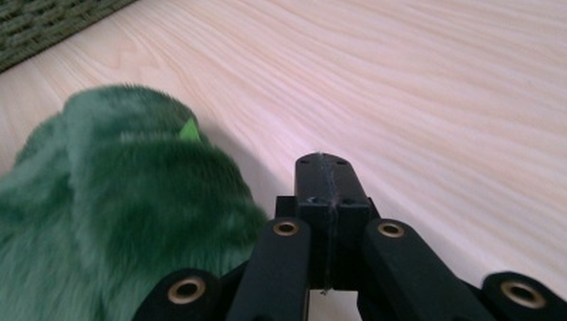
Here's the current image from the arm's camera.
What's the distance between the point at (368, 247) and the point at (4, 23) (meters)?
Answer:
0.339
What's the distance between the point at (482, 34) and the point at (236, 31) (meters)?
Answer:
0.179
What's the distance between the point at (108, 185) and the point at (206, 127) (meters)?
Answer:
0.097
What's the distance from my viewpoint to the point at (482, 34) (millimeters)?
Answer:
200
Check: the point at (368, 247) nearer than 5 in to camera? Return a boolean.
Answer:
True
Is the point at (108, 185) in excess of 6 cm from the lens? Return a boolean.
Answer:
True
